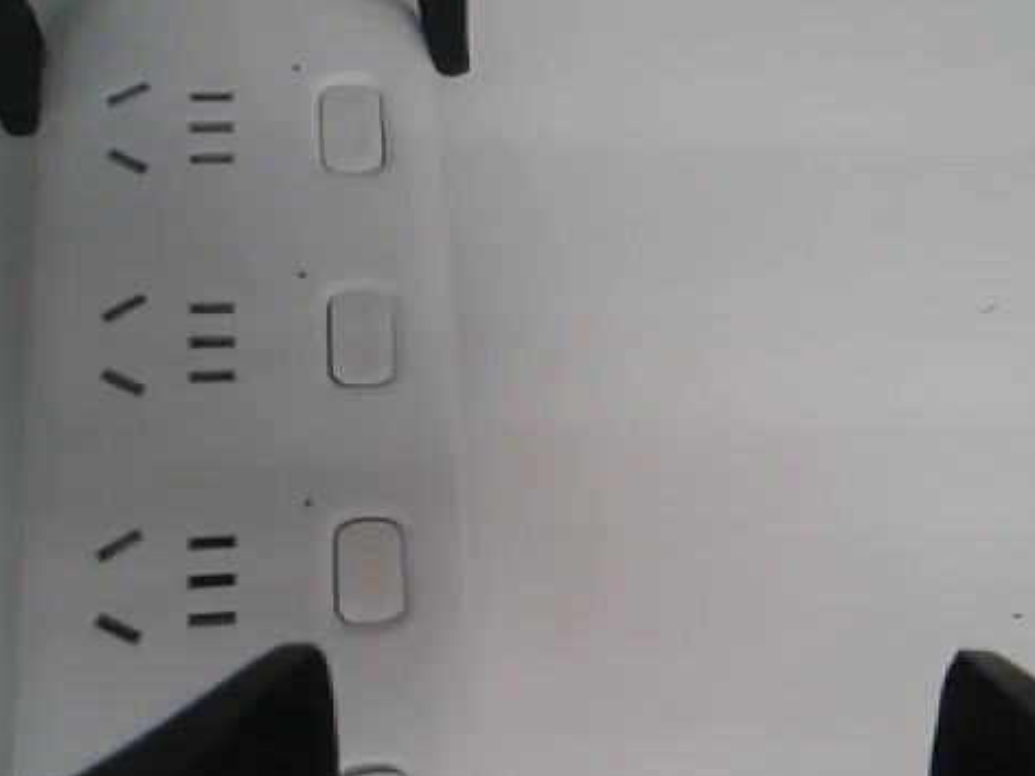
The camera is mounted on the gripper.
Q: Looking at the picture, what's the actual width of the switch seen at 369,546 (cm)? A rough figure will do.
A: I'd say 1 cm.
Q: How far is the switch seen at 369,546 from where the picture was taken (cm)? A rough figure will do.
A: The camera is 19 cm from the switch seen at 369,546.
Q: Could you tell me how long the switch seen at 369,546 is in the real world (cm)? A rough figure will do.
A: 2 cm, roughly.
